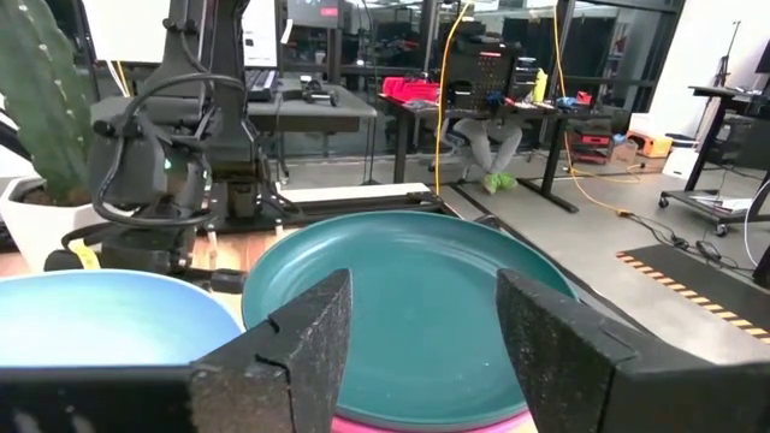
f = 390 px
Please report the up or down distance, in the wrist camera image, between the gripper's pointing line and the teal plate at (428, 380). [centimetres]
9.7cm down
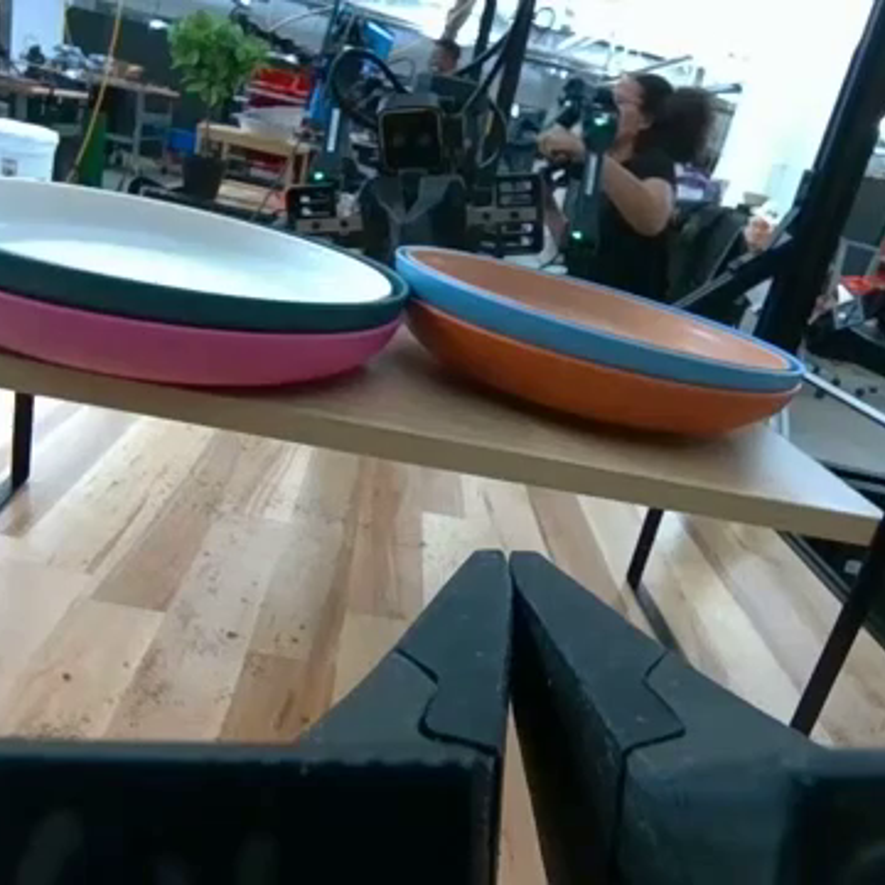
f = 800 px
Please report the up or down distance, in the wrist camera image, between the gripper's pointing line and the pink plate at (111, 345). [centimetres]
0.2cm up
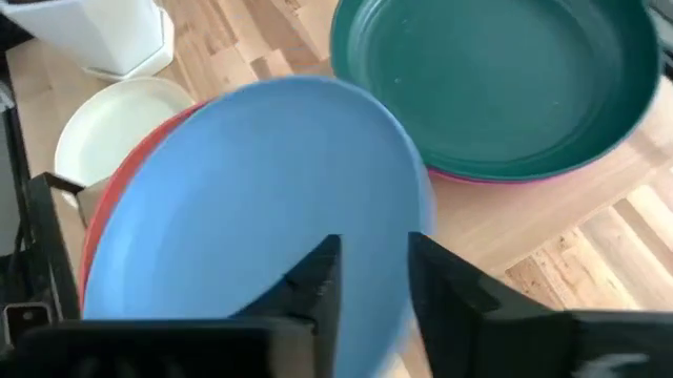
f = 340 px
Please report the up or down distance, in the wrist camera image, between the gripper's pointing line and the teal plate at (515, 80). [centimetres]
4.4cm up
